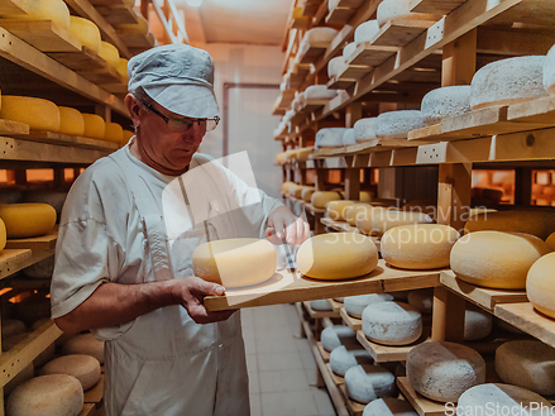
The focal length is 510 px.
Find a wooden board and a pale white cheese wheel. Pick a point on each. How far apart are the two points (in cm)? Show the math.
Wooden board: pixel (320, 288), depth ≈ 103.2 cm
Pale white cheese wheel: pixel (503, 405), depth ≈ 100.4 cm
Offset across the image ≈ 42.5 cm
Depth offset = 103.2 - 100.4 = 2.8 cm
Straight-line distance = √(offset across the image² + depth offset²) = √(42.5² + 2.8²) = 42.6 cm
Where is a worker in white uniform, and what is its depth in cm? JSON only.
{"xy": [154, 264], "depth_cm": 114.9}
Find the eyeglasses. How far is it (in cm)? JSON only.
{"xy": [185, 122], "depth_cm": 115.0}
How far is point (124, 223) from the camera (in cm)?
112.8
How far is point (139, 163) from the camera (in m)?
1.196
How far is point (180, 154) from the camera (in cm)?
119.1
